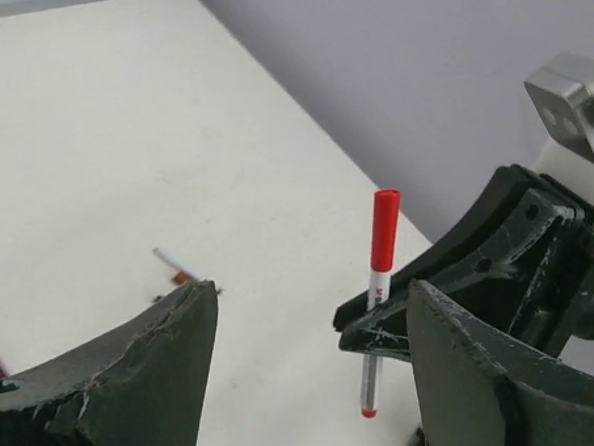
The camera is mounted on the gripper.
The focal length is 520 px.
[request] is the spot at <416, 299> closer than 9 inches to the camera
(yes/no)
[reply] yes
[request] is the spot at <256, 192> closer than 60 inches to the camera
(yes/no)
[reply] yes
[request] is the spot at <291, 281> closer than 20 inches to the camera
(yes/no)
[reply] no
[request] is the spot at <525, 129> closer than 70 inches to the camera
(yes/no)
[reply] yes
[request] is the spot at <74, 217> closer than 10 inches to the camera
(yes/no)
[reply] no
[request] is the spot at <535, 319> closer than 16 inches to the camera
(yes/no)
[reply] yes
